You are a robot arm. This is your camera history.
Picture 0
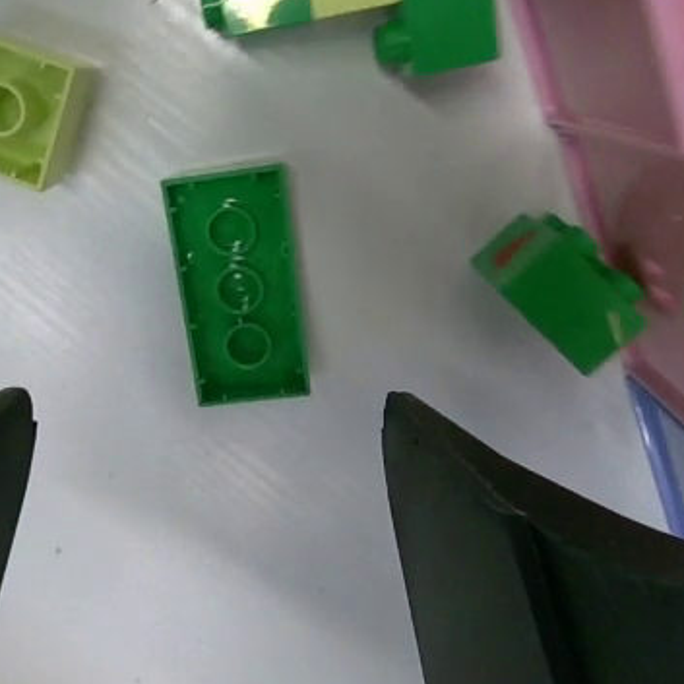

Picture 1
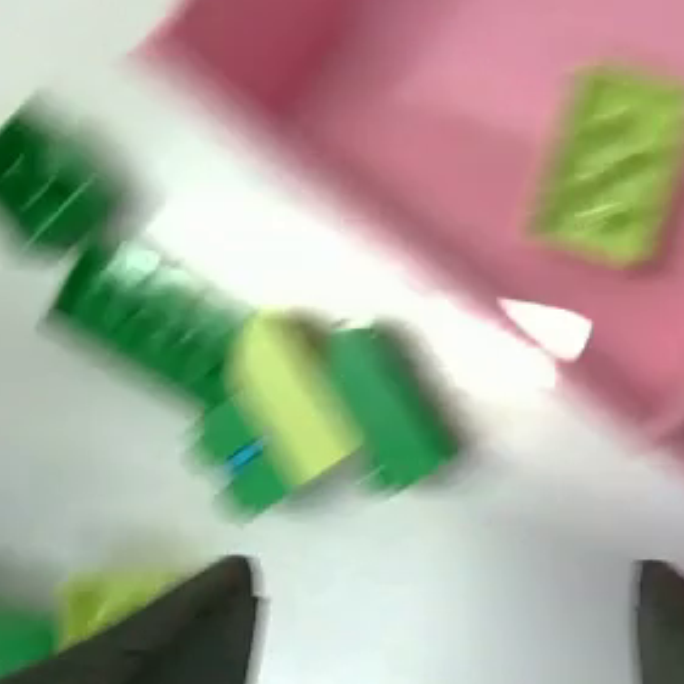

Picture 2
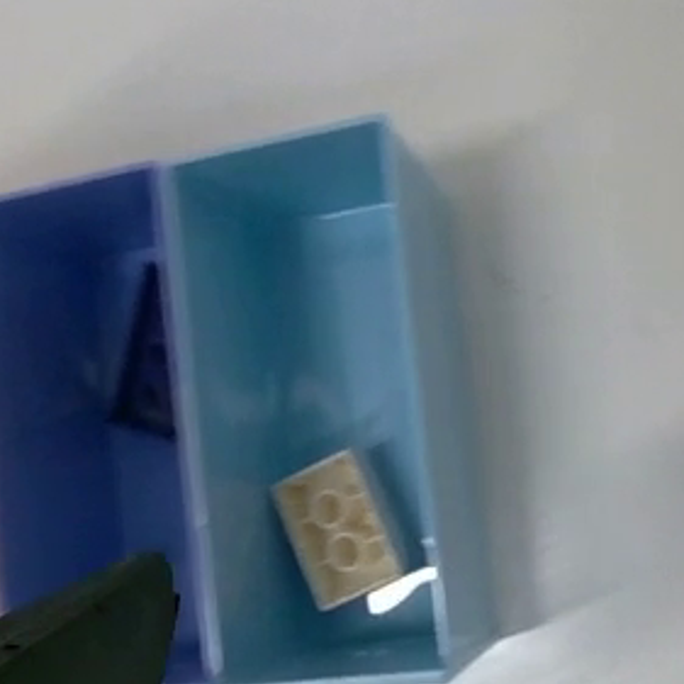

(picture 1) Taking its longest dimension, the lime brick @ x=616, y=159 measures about 0.05 meters.
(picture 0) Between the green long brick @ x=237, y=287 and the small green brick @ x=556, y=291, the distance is 0.08 meters.
